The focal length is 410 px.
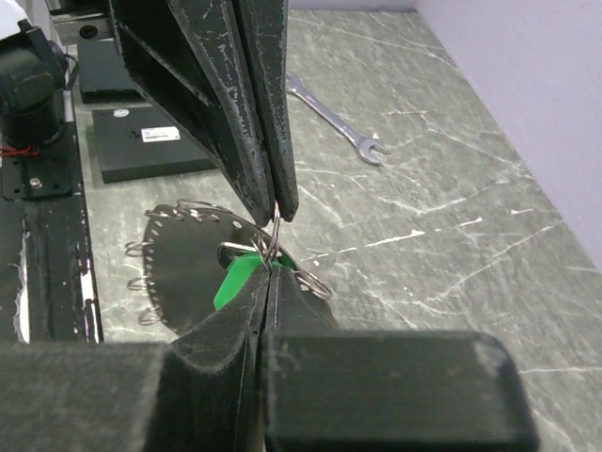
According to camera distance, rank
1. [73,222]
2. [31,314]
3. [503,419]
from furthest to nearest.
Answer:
1. [73,222]
2. [31,314]
3. [503,419]

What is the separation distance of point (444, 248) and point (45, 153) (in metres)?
0.537

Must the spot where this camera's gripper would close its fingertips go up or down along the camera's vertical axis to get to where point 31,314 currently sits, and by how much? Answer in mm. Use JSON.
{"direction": "down", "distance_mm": 71}

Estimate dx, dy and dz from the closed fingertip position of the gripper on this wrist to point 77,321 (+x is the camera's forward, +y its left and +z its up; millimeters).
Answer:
(262, 220, -80)

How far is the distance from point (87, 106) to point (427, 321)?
0.531 m

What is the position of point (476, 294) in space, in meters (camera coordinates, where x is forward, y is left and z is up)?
(0.561, -0.238, -0.093)

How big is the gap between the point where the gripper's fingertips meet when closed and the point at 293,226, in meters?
0.388

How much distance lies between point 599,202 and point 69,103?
2.580 feet

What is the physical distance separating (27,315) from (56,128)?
0.745ft

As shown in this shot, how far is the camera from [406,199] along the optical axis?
0.613m

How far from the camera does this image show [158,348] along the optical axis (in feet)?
0.111

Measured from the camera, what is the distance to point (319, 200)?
1.867ft

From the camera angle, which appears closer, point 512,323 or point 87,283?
point 87,283

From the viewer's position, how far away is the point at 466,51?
811 mm

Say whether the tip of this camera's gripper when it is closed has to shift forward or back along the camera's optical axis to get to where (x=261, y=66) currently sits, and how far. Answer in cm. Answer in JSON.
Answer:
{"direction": "back", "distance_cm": 3.7}

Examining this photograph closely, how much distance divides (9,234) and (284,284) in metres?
0.441

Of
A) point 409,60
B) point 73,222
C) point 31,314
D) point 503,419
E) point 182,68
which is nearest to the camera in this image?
point 503,419

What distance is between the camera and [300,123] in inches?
24.89

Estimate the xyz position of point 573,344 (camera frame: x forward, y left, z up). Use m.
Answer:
(0.562, -0.370, -0.161)

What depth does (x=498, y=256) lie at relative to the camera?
0.604 metres

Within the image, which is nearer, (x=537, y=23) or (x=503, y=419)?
(x=503, y=419)

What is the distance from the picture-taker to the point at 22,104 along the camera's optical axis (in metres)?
0.405

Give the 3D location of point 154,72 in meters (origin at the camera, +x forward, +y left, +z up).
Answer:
(0.145, 0.053, 0.056)

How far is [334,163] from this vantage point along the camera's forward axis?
2.001ft

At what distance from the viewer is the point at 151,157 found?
0.505 meters

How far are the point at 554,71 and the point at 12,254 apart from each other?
2.643ft
